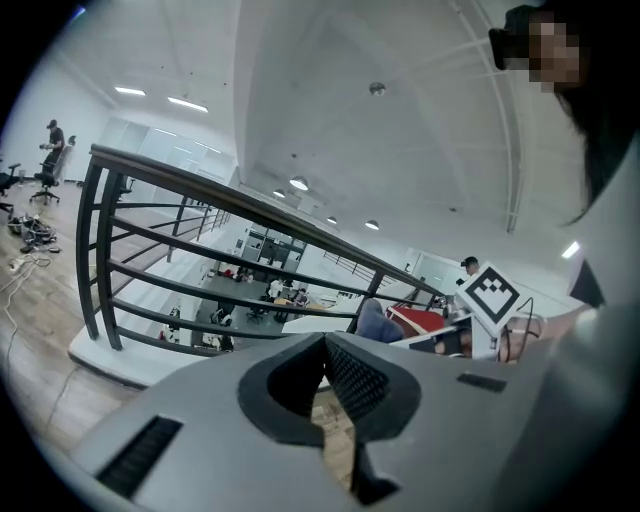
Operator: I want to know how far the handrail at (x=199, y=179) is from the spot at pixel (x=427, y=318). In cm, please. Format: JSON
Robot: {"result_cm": 186.3}
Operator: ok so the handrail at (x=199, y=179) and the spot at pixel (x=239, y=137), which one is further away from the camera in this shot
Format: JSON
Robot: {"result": "spot at pixel (x=239, y=137)"}
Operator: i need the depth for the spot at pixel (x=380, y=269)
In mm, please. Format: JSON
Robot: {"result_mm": 1038}
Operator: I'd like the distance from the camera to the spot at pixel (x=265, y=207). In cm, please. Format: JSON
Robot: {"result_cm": 57.3}
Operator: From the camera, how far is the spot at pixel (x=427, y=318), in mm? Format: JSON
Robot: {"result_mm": 1224}
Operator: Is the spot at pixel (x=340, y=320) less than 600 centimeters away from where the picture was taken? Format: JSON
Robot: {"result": true}
